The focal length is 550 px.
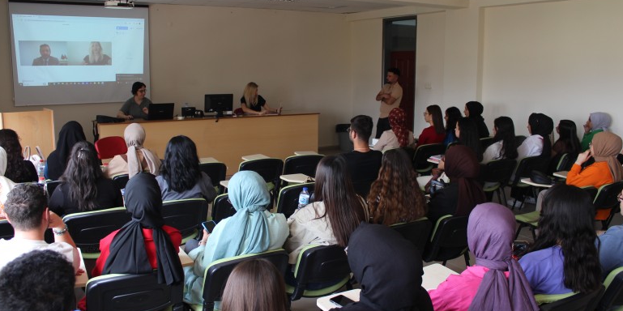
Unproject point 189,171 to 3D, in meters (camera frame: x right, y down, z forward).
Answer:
(-0.93, 0.12, 4.16)

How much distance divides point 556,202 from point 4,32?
829cm

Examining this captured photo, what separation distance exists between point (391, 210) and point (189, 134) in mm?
5142

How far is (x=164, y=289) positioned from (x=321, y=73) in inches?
358

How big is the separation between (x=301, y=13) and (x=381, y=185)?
7.85m

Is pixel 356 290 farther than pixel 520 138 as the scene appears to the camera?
No

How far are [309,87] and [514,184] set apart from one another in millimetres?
5938

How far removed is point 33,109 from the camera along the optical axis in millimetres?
8685

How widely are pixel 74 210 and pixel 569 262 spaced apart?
121 inches

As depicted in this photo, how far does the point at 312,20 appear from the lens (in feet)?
36.5

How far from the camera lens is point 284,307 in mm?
1674

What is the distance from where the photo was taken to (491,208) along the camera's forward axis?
8.00ft

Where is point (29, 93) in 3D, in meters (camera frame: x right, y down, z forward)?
(-4.42, -0.97, 8.56)

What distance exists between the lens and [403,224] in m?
3.47

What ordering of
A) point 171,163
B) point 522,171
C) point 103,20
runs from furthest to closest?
point 103,20, point 522,171, point 171,163

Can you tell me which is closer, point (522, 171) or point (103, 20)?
point (522, 171)

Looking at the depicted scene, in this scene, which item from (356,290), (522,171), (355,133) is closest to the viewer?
(356,290)

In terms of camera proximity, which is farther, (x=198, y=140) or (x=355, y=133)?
(x=198, y=140)

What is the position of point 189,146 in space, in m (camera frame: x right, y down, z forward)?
(-0.92, -0.07, 4.13)

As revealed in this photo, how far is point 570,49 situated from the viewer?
7892 mm

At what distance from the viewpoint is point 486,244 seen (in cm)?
239

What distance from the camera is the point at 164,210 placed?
375cm

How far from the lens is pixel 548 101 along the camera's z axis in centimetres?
827
